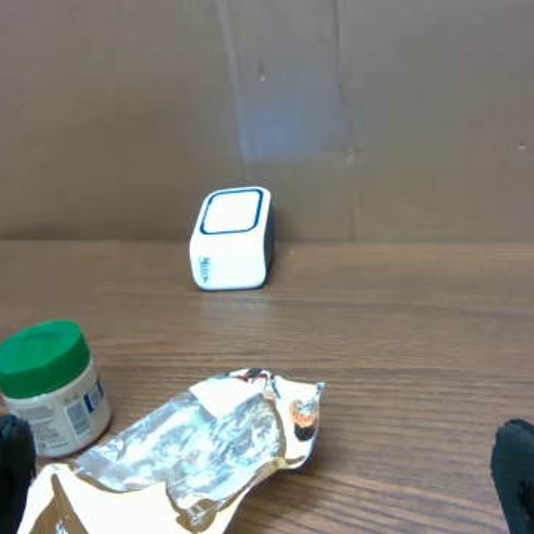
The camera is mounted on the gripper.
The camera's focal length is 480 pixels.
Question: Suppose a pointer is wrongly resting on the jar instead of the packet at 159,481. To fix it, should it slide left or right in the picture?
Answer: right

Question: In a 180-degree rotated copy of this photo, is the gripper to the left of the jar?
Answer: yes

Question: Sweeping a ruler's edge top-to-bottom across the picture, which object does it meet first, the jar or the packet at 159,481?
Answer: the jar

